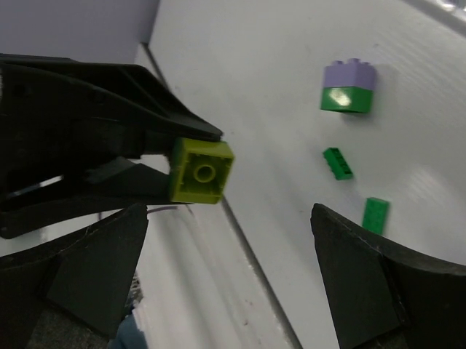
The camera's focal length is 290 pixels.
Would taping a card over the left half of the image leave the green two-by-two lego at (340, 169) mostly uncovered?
Yes
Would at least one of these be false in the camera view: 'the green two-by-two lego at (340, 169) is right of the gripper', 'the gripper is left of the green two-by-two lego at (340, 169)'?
No
